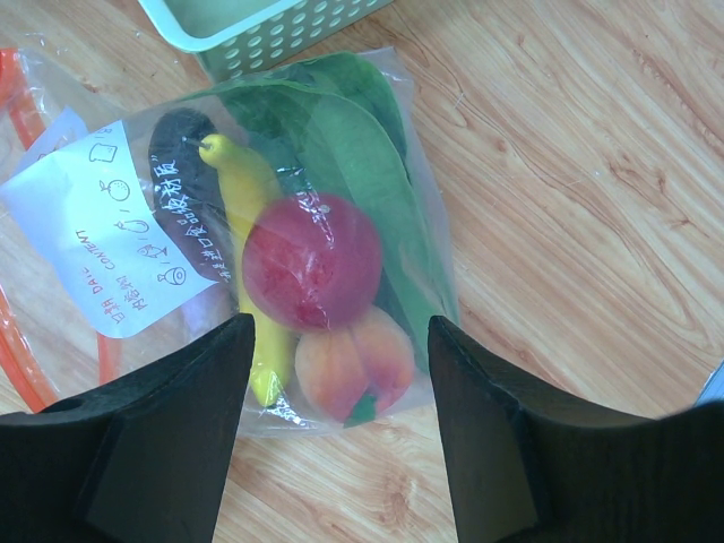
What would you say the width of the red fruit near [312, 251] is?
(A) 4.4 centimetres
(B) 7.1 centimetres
B
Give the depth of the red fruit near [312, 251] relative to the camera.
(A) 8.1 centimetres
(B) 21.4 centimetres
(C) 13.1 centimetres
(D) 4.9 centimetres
B
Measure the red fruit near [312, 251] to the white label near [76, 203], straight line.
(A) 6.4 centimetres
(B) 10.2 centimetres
B
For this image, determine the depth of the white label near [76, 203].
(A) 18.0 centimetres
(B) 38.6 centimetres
A
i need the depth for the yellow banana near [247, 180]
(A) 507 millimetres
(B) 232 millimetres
B
